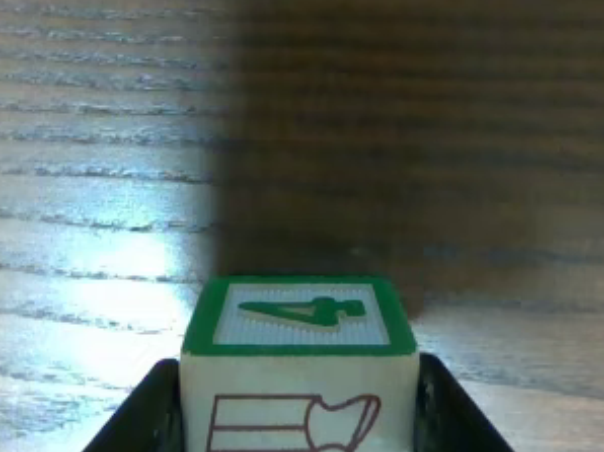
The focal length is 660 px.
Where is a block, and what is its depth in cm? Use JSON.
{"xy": [300, 359], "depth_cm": 8.1}
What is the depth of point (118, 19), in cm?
10.3
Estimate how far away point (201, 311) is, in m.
0.095
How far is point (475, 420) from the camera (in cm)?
7.4
